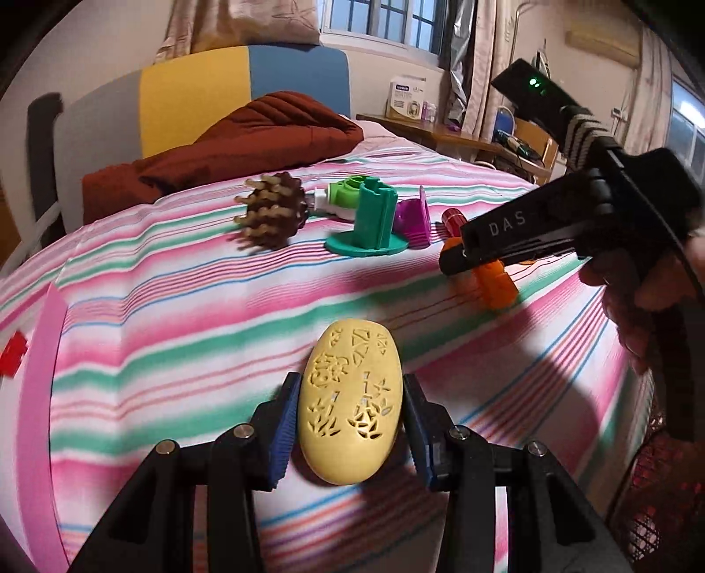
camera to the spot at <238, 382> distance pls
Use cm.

12.7 cm.

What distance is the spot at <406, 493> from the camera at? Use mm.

94 mm.

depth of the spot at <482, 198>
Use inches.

14.9 in.

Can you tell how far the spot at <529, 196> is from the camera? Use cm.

8.6 cm.

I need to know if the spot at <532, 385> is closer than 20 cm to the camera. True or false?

True.

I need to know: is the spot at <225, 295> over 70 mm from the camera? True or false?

True.

